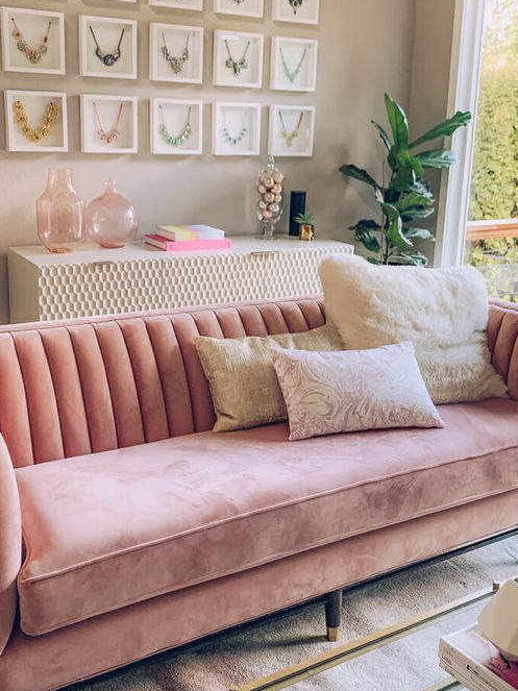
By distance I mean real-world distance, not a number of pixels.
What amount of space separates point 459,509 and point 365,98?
2615 mm

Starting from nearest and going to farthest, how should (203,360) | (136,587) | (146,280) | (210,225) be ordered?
(136,587), (203,360), (146,280), (210,225)

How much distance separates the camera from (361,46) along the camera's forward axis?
161 inches

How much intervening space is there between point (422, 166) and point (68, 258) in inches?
70.0

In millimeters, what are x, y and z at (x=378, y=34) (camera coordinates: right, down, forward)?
(622, -1612, 4127)

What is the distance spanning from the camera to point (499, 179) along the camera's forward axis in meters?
3.93

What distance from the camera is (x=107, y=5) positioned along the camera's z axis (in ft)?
11.1

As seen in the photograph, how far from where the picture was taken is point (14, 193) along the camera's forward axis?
3.36 meters

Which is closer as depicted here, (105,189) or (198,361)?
(198,361)

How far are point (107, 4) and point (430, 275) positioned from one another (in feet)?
6.13

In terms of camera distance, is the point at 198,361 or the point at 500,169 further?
the point at 500,169

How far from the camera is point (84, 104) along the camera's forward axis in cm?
341

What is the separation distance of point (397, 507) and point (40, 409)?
94 centimetres

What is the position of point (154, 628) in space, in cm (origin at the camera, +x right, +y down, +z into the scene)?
(-22, 60, 175)

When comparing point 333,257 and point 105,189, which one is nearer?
point 333,257

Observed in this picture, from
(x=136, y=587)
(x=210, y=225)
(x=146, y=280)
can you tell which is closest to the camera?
(x=136, y=587)

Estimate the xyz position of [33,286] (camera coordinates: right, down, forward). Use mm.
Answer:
(-839, -223, 3049)

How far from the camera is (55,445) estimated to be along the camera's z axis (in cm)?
210

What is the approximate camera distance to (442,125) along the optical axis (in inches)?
149

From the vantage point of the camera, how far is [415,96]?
4.30 metres

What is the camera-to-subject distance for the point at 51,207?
3235 mm

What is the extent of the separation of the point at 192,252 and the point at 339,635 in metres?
1.78

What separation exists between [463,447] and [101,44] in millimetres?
2308
